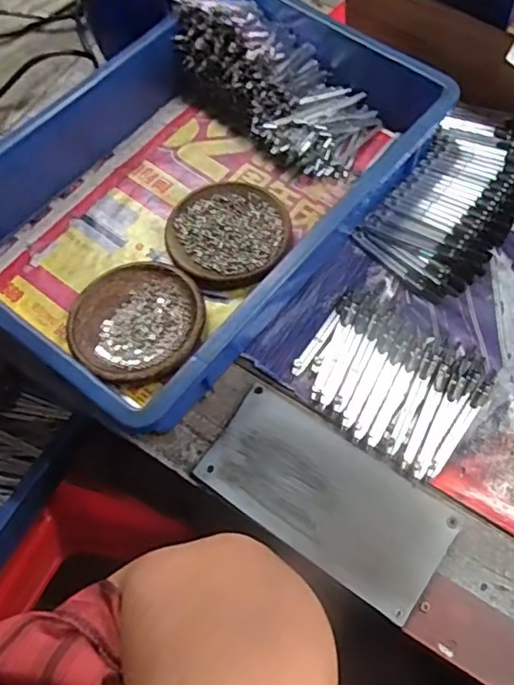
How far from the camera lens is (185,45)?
1.979 ft

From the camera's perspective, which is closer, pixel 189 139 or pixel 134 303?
pixel 134 303

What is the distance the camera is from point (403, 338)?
1.623 feet

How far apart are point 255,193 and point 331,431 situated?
0.250 m

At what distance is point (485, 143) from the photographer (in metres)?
0.566

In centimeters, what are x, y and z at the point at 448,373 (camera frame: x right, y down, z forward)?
(16.5, 2.7, 47.7)

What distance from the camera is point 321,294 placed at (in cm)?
53.7

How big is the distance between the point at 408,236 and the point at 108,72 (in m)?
0.324

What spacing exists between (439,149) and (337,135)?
0.344 ft

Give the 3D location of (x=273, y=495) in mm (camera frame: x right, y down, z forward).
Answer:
(15, 120, 447)

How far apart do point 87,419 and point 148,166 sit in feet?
0.866

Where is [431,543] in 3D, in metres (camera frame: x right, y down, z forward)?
(0.135, 0.154, 0.420)

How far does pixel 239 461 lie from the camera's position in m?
0.465

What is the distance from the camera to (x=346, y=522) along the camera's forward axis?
43.4 cm

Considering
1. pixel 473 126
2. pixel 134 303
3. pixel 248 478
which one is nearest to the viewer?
pixel 248 478

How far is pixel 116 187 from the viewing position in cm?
59.9

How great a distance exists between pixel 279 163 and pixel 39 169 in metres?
0.226

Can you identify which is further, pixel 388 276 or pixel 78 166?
pixel 78 166

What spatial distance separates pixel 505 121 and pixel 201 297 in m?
0.356

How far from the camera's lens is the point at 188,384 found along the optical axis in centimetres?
42.9

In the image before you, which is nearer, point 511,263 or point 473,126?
point 511,263

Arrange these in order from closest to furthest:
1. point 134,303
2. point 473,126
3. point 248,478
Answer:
point 248,478
point 134,303
point 473,126

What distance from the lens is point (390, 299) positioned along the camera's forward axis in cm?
52.3
